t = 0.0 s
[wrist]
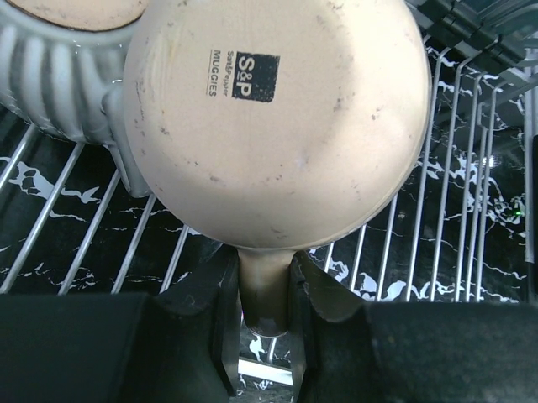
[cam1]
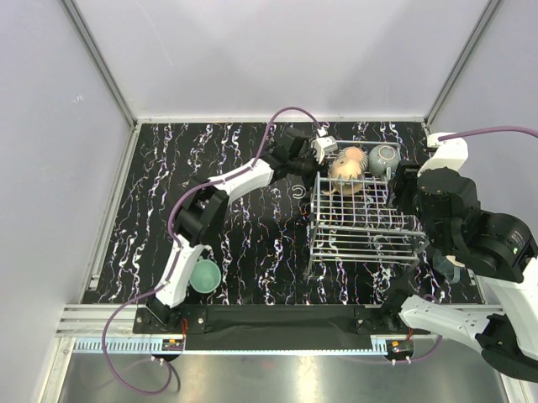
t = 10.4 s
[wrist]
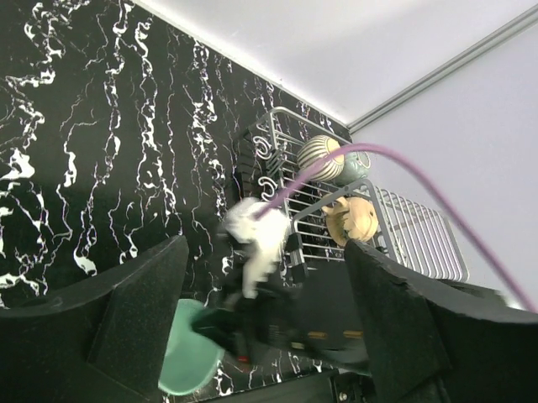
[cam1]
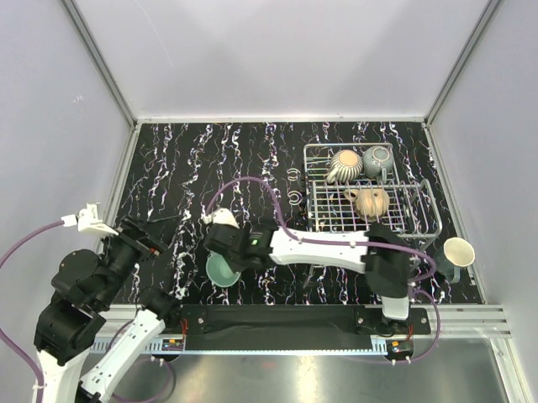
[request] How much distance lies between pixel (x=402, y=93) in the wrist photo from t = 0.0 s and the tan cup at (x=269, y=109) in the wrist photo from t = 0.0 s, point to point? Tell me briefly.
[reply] Approximately 3.2 cm.
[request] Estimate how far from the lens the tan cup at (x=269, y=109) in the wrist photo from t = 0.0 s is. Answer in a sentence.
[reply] Its depth is about 7.5 cm.
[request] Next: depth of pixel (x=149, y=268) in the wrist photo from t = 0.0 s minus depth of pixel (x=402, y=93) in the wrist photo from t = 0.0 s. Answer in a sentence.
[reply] It's 14.2 cm farther away.
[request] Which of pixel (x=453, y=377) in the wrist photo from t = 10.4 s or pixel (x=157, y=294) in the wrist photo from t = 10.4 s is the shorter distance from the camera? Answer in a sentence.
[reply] It's pixel (x=453, y=377) in the wrist photo from t = 10.4 s.
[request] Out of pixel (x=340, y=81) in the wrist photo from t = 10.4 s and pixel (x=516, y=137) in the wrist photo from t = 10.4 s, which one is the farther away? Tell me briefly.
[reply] Pixel (x=340, y=81) in the wrist photo from t = 10.4 s.
